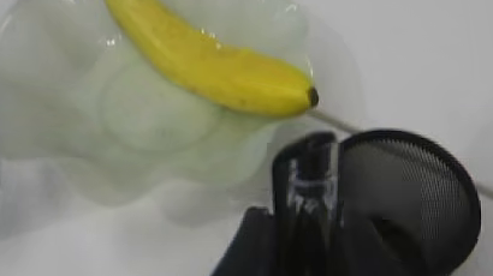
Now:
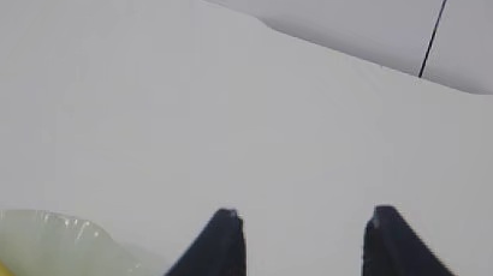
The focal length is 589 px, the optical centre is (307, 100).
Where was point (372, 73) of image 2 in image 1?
out of view
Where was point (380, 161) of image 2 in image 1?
out of view
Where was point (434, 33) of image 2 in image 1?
out of view
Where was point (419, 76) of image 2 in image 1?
out of view
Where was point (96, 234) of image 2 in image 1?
out of view
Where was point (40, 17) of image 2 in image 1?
out of view
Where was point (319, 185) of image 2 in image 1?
out of view
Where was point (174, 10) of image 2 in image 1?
out of view
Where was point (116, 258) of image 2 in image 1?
out of view
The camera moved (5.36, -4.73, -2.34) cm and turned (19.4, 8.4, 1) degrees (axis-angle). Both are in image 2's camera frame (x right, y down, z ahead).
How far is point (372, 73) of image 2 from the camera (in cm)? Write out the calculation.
In image 1: out of view, so can't triangulate
Depth by eye ≈ 88.1 cm
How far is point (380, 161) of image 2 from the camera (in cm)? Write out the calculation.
In image 1: out of view, so can't triangulate
Depth by eye ≈ 70.4 cm
